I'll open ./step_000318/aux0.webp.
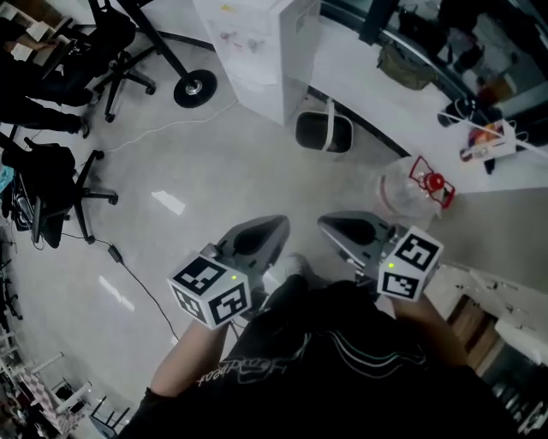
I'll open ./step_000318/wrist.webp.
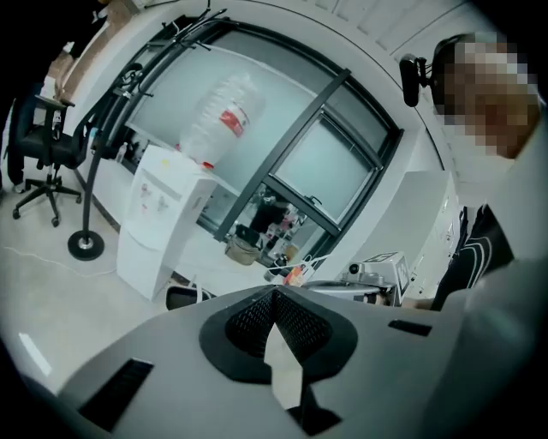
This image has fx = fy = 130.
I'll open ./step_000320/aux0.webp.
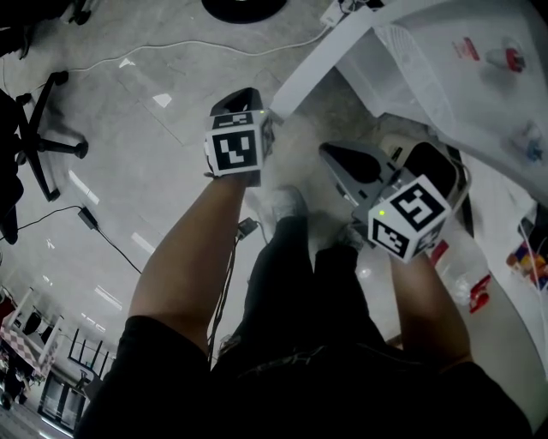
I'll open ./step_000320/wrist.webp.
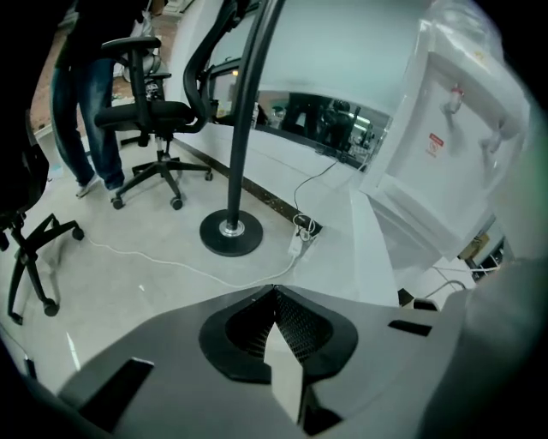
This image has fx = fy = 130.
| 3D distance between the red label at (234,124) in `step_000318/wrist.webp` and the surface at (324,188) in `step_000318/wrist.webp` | 89.2 cm |
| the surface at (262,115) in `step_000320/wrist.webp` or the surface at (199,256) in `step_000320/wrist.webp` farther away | The surface at (262,115) in `step_000320/wrist.webp` |
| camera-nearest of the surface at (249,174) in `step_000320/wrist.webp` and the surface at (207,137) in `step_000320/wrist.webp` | The surface at (249,174) in `step_000320/wrist.webp` |
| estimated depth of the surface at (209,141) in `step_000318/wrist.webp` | 45.5 cm |
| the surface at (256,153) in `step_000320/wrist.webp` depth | 73.1 cm |
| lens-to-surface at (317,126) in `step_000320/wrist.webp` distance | 76.3 cm |
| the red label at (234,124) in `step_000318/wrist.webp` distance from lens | 46.7 cm |
